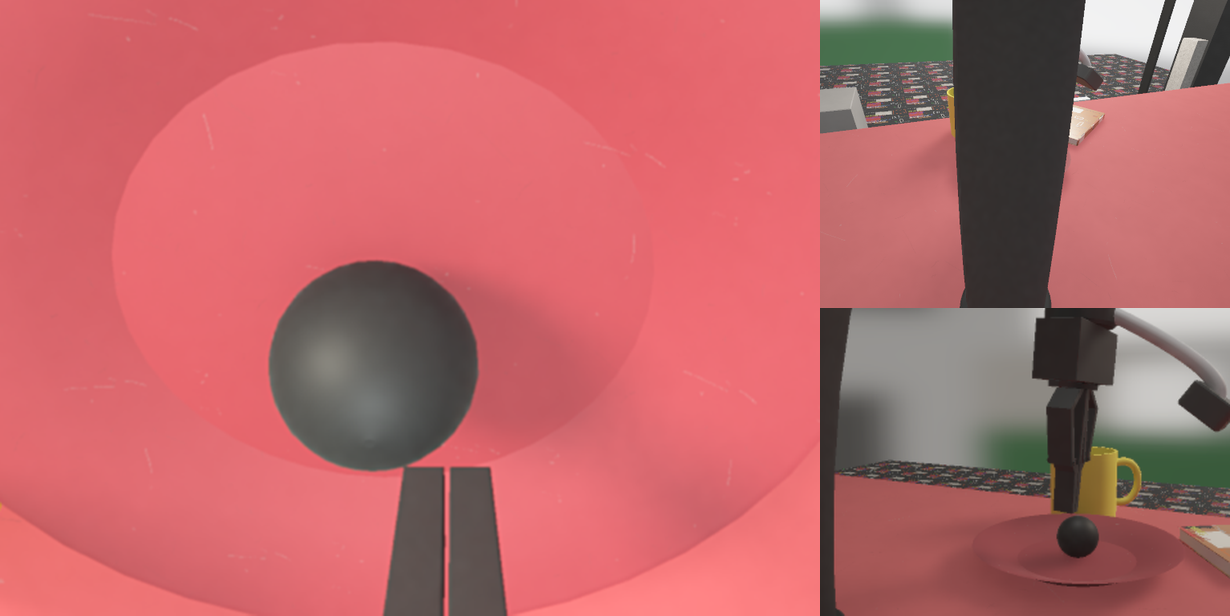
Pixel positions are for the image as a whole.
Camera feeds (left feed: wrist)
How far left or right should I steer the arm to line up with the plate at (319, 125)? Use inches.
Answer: 1.0 inches left
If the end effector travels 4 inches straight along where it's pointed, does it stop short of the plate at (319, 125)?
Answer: No
